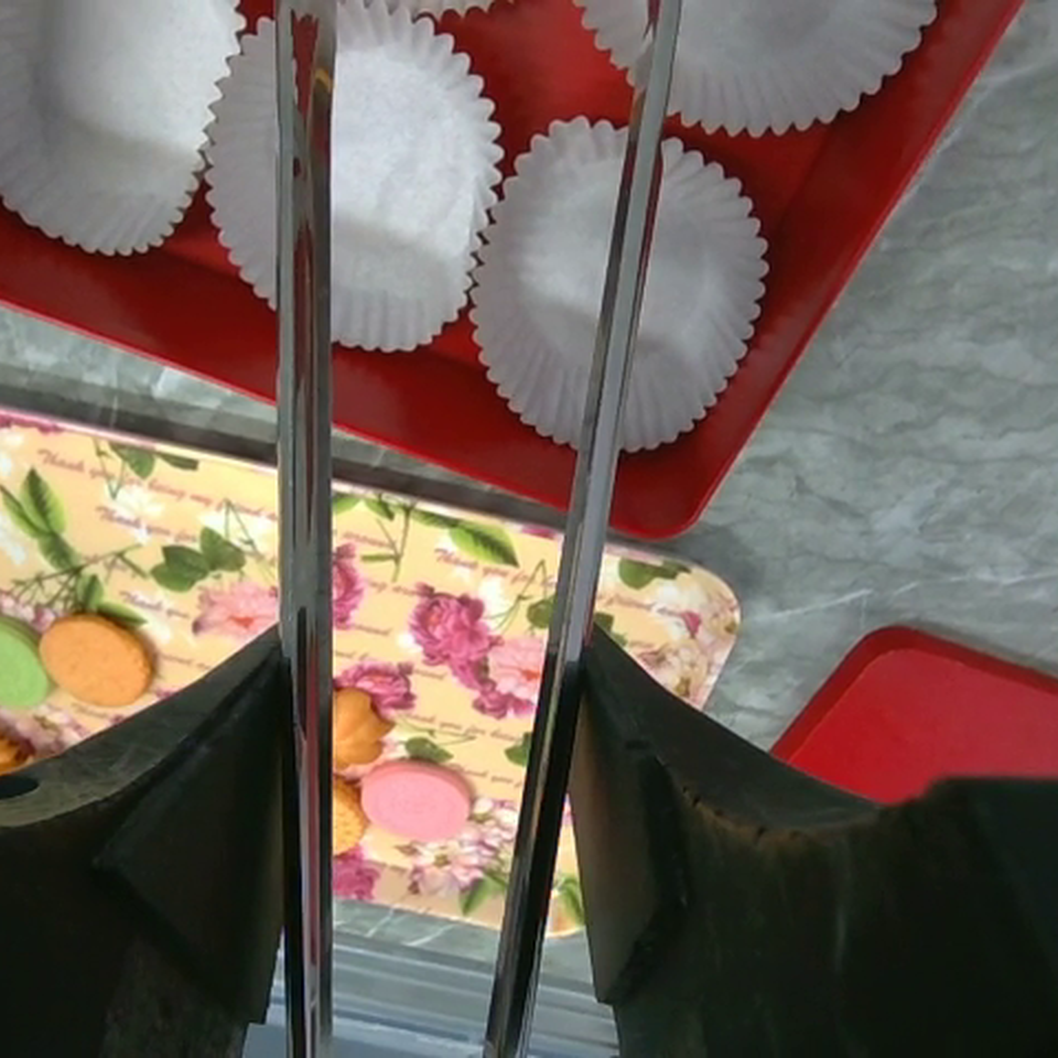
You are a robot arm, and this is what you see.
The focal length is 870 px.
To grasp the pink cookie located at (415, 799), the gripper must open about 4.4 cm.
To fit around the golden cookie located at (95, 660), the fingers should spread 4.2 cm.
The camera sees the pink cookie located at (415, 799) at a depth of 35.0 cm.
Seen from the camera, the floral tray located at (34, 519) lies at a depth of 30.1 cm.
